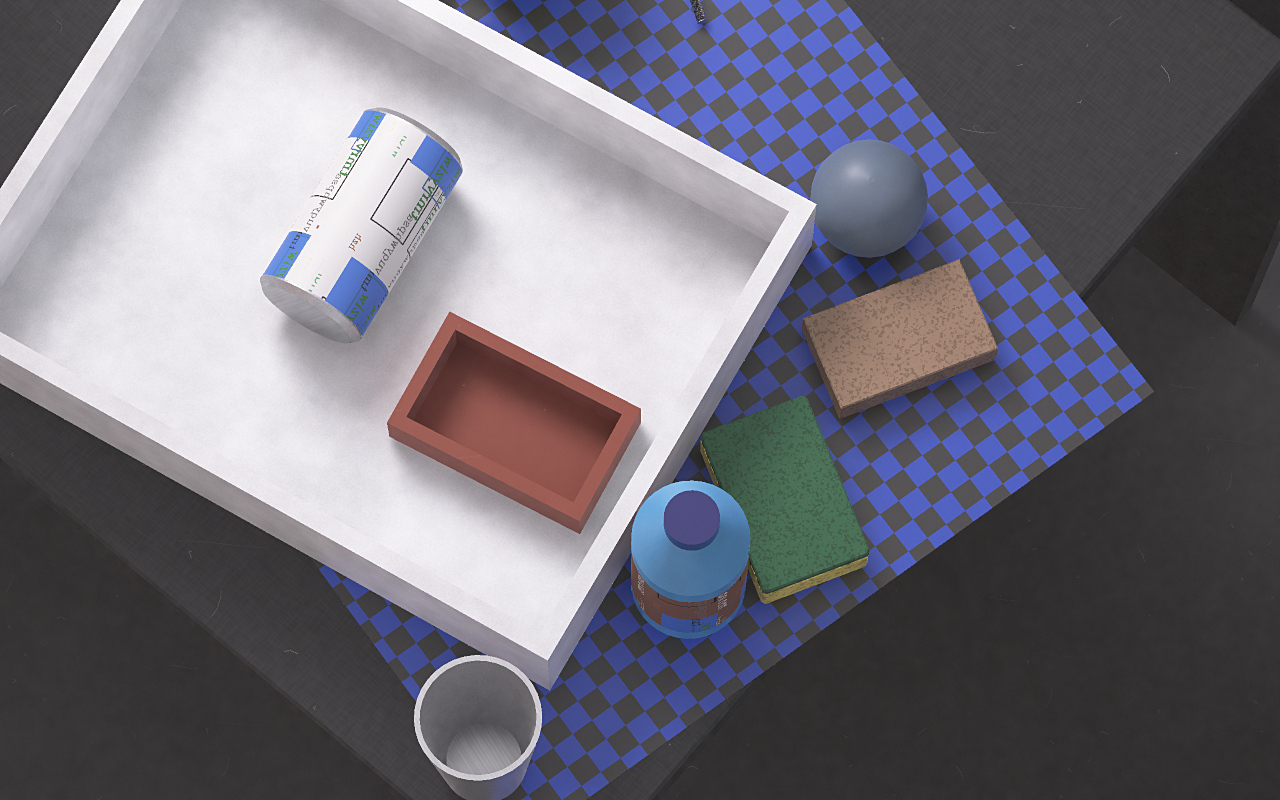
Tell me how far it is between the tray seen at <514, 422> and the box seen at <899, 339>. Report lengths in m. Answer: 0.22
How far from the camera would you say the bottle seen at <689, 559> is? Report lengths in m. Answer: 2.56
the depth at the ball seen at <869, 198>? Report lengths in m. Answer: 2.67
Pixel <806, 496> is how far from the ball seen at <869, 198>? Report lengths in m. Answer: 0.17
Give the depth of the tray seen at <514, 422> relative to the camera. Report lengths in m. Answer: 2.70
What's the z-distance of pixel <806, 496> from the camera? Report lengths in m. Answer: 2.66
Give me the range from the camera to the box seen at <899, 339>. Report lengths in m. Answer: 2.70
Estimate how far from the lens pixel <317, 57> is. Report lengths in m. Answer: 2.76
